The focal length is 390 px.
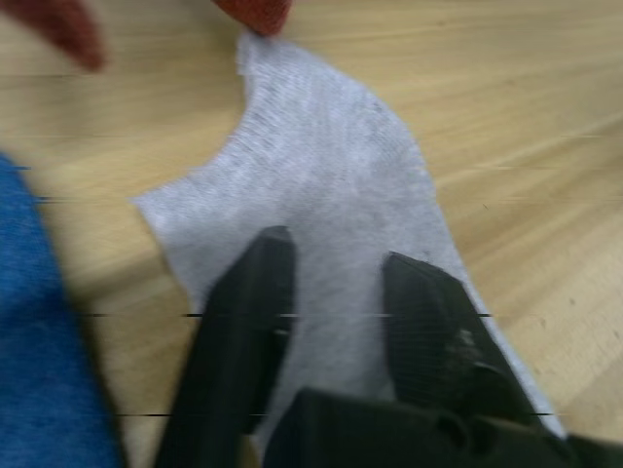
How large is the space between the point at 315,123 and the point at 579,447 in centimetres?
10.8

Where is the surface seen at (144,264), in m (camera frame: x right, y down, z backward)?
(-0.044, 0.008, -0.101)

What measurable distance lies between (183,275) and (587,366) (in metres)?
0.133

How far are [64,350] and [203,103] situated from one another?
0.085 m

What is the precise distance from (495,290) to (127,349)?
11.9 centimetres

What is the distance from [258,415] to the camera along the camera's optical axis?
2.41 inches

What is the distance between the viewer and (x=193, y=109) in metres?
0.127

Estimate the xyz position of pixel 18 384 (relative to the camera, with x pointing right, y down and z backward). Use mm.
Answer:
(-61, 31, -79)

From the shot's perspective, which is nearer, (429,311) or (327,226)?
(429,311)

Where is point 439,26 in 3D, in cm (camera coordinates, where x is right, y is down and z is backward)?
(6.8, -11.0, -20.0)

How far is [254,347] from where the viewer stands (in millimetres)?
64

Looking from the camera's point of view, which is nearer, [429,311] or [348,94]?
[429,311]

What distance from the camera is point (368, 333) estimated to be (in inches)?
3.91

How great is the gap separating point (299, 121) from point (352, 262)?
5.2cm

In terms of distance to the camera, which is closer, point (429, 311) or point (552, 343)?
point (429, 311)

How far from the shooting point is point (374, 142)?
126 millimetres

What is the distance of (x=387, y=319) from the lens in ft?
0.315

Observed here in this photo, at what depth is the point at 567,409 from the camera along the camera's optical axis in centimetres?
11.9

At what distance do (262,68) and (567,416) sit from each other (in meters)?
0.150

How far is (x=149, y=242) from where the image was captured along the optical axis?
10.4cm

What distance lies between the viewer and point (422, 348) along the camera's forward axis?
0.254ft
